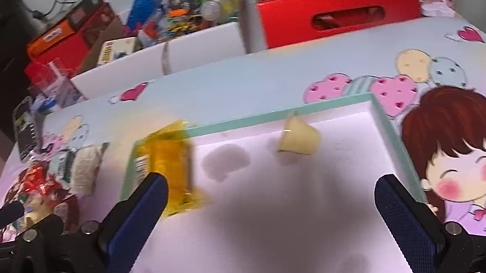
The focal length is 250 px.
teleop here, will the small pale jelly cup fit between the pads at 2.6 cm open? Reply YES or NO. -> NO
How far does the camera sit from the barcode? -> 22.7 cm
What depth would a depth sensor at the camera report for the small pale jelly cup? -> 24.0 cm
